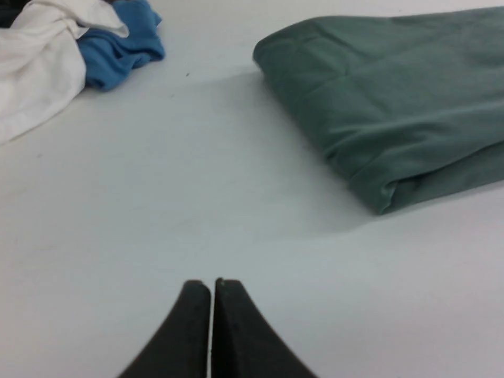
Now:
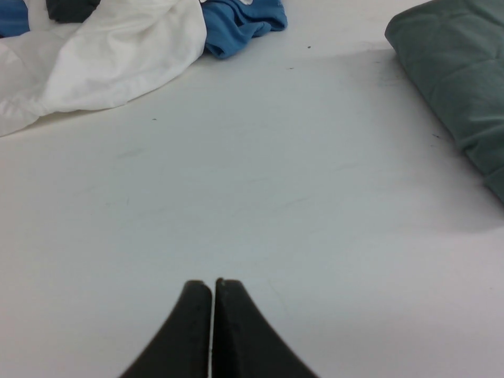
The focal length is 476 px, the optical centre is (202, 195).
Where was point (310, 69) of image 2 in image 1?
[191, 95]
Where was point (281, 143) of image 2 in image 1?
[169, 168]
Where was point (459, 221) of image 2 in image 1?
[331, 223]
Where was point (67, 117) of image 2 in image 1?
out of view
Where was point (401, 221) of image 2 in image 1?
[282, 230]
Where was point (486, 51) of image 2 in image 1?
[336, 69]
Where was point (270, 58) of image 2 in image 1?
[153, 86]
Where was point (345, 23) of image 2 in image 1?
[220, 49]
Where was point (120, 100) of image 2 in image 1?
[2, 140]
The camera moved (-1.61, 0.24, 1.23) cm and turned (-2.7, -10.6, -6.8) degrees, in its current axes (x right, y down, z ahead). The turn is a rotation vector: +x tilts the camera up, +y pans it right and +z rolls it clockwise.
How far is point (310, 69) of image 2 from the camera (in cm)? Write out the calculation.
Same point in image 1: (191, 95)
Lens distortion: small
Corrected for the turn = (191, 95) rotated by (2.7, 10.6, 6.8) degrees = (294, 74)
Parallax in x = 294 - 310 = -16 px
Pixels from centre = 294 - 202 = 92 px
Depth = (focal length · move right - pixels from centre · move ahead) / parallax = (476 · (-1.61) - 92 · 1.23) / (-16) = (-766.36 - 113.16) / (-16) = -879.52 / (-16) = 55.0 cm
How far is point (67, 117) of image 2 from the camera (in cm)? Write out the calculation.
Same point in image 1: out of view, so can't triangulate
Depth by eye ≈ 53.3 cm
